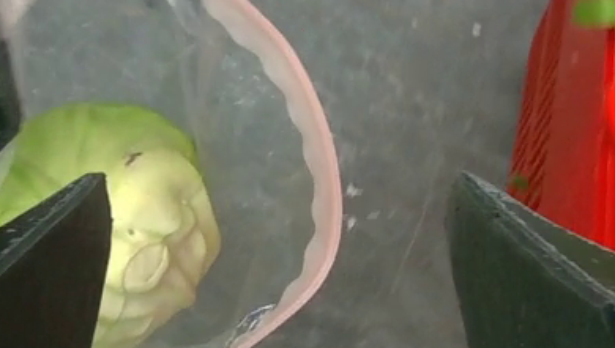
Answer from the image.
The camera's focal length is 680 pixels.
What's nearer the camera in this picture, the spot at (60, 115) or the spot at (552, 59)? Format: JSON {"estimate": "spot at (60, 115)"}
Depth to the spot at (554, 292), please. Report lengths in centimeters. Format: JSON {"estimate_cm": 9.3}
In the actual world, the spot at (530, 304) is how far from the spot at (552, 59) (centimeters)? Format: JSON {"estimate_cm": 37.2}
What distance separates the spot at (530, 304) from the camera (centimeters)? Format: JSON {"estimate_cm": 10.2}
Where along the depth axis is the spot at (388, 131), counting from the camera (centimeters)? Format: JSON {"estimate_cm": 51.3}
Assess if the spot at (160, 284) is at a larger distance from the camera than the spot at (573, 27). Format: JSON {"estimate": false}
